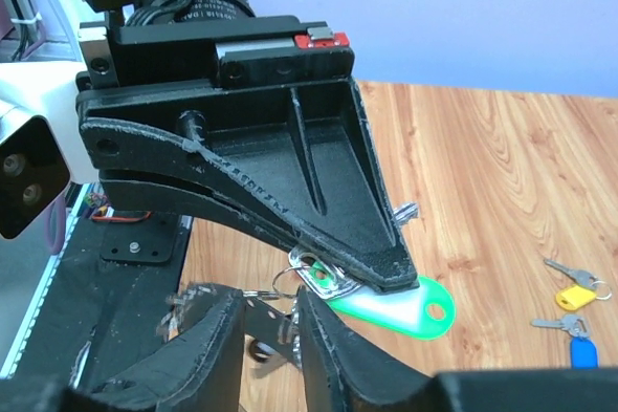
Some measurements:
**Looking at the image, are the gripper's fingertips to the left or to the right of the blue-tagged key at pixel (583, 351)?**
left

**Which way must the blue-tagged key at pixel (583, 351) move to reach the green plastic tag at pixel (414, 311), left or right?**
left

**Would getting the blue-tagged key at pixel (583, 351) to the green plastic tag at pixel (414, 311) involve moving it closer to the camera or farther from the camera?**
closer

